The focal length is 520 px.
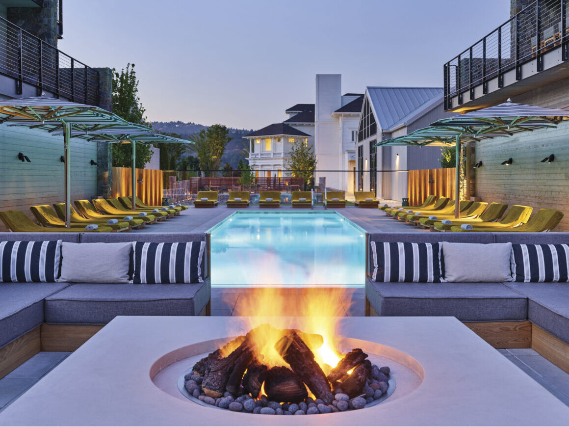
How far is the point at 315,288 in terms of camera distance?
241 inches

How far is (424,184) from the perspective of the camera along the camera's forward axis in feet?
62.3

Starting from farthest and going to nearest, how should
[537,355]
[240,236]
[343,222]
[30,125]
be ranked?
[343,222] → [240,236] → [30,125] → [537,355]

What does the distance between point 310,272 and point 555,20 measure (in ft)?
30.1

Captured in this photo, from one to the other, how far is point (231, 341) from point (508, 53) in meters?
12.3

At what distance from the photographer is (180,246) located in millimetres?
4711

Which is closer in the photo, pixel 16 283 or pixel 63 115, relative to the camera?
pixel 16 283

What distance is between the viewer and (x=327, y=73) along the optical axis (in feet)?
127

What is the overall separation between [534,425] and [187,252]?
3352 mm

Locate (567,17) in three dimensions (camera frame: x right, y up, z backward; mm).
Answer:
(5918, 4084, -10867)

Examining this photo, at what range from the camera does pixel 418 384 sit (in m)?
2.42

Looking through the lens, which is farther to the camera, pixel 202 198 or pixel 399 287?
pixel 202 198

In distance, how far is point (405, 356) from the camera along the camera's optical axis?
2.60 meters

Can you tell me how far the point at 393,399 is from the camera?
7.45 ft

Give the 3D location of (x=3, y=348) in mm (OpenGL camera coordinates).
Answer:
(-1900, -914, -3520)

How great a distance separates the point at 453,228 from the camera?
396 inches

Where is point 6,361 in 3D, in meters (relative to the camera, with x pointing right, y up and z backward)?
(-1.90, -1.01, -3.55)

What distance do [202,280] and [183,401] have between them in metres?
2.63

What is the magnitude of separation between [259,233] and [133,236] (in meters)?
8.02

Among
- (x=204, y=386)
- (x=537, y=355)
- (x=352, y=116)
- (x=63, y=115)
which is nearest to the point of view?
(x=204, y=386)

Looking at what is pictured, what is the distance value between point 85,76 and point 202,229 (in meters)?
6.24

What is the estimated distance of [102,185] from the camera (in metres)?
16.5

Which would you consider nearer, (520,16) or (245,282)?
(245,282)
